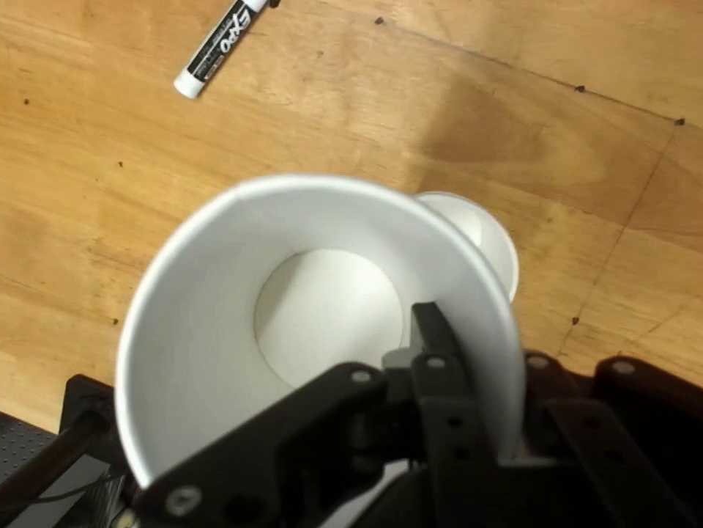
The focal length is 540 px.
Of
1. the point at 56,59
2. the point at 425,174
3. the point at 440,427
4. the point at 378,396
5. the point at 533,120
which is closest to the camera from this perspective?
the point at 440,427

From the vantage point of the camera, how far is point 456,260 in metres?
0.139

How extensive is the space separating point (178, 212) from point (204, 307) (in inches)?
11.63

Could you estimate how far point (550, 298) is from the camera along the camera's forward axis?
1.348 feet

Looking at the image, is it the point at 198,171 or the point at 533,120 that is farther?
the point at 198,171

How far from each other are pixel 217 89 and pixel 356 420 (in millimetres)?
356

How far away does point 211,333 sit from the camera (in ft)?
0.596

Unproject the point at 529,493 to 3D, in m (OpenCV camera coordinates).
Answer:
(0.029, 0.038, 0.088)

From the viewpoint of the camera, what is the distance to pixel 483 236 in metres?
0.293

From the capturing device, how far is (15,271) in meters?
0.494

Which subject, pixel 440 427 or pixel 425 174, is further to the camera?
pixel 425 174

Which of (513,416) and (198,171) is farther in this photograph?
(198,171)

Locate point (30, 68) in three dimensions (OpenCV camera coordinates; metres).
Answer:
(-0.260, -0.158, 0.434)

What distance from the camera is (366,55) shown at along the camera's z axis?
1.261ft

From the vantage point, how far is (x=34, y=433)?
1.233 metres

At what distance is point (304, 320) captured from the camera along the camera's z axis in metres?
0.216

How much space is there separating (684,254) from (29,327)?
56.2 cm

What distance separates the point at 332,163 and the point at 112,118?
7.25 inches

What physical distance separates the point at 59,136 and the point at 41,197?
59 mm

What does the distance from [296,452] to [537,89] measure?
34.3 cm

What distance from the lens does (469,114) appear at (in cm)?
38.4

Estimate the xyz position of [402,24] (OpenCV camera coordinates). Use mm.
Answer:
(35, -166, 374)

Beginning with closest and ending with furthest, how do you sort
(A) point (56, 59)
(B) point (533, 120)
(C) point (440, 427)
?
(C) point (440, 427)
(B) point (533, 120)
(A) point (56, 59)
